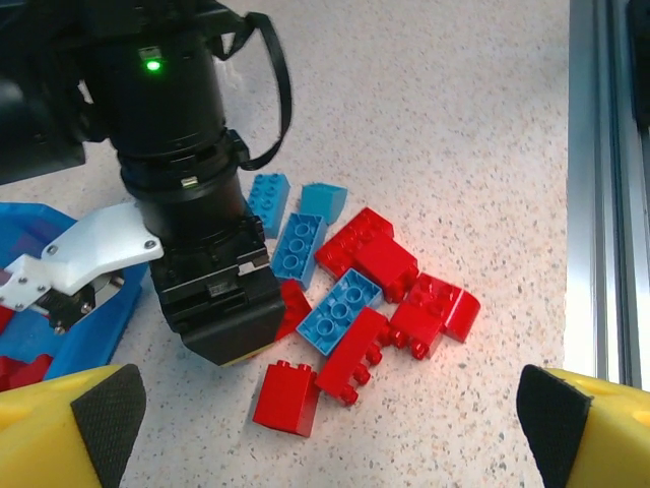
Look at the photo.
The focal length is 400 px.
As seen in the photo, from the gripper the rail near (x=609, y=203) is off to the right.
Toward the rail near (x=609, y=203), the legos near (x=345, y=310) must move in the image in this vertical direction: up.
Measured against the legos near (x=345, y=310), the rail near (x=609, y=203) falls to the right in the image.
